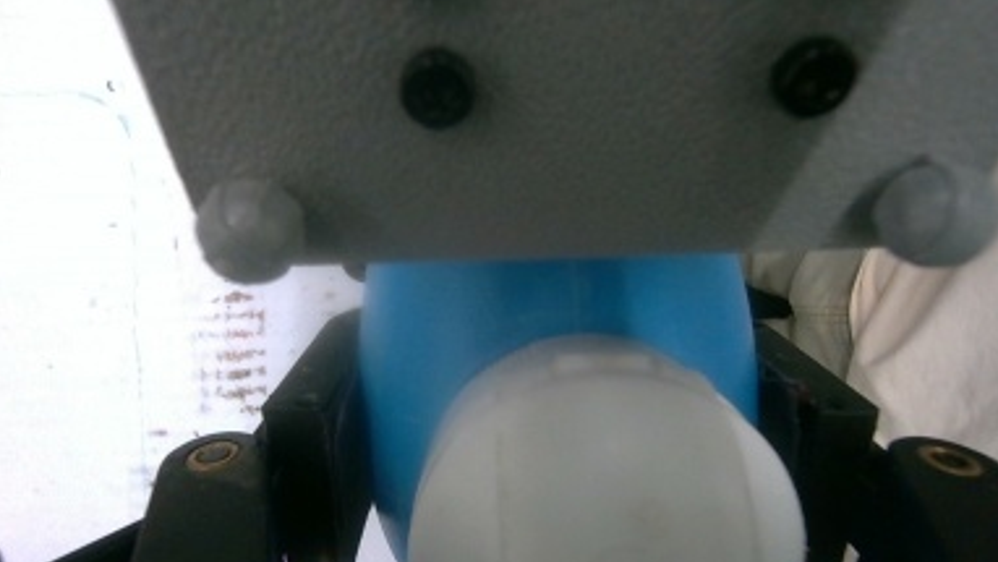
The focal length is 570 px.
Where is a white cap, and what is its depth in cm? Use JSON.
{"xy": [607, 511], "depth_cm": 5.2}
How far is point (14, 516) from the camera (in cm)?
33.9
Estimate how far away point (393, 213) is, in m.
0.068
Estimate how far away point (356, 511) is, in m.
0.080
